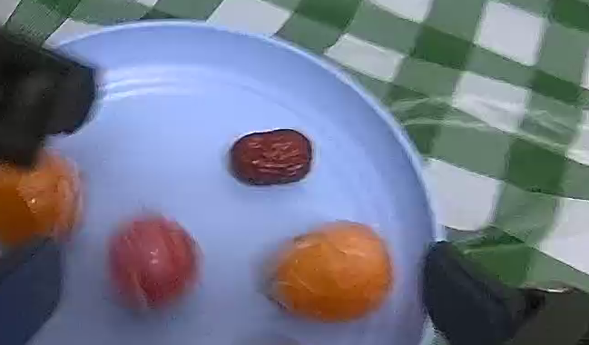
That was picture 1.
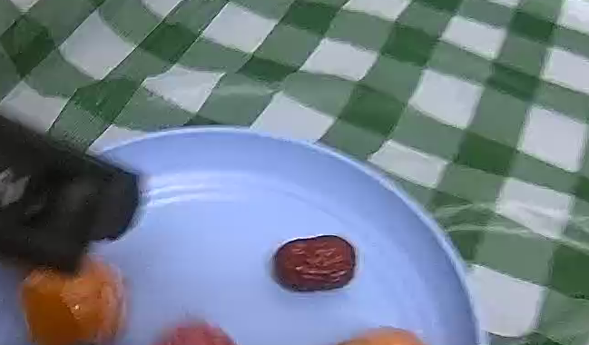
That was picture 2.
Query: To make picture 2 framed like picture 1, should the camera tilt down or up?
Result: down
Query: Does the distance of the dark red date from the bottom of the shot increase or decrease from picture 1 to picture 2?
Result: decrease
